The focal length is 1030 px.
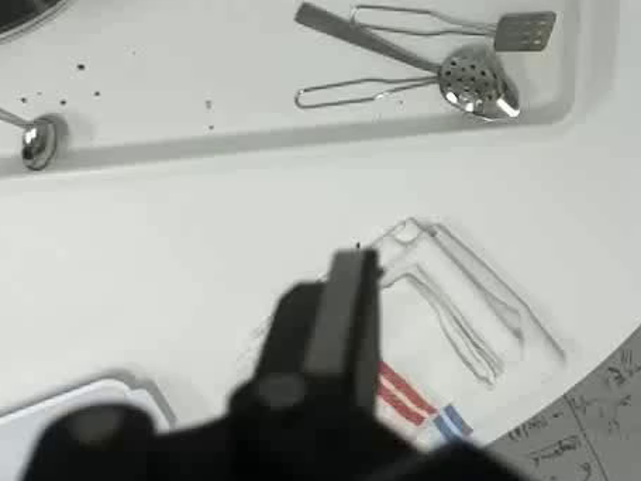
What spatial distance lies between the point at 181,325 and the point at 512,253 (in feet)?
0.800

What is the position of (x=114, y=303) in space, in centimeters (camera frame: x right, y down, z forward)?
(-14.1, 4.3, 75.8)

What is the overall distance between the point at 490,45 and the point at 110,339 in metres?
0.341

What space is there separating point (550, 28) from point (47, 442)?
1.986ft

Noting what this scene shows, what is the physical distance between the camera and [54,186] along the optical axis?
71.2 centimetres

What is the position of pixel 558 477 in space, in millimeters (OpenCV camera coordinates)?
(274, 272, 1179)

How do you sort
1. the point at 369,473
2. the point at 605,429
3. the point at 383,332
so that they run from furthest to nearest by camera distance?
the point at 605,429
the point at 383,332
the point at 369,473

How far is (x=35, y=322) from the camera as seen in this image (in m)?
0.762

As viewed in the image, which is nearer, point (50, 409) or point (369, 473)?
point (369, 473)

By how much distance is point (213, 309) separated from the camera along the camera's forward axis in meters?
0.764

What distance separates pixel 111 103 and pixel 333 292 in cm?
57.1

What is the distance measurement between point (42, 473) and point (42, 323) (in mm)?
677

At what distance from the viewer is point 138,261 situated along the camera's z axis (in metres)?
0.744

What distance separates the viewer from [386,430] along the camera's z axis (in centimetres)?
11.2

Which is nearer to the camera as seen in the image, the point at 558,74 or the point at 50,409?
the point at 558,74

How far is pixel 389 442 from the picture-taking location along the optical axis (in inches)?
4.29

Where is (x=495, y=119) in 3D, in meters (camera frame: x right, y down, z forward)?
(0.119, -0.083, 0.692)

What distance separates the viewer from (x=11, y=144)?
70.2 centimetres

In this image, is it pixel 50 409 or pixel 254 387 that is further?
pixel 50 409

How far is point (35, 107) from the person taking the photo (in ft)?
2.260

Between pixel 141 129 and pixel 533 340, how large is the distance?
32.1 cm

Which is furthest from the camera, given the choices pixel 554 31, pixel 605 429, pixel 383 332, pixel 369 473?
pixel 605 429

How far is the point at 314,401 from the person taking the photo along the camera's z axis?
4.60 inches
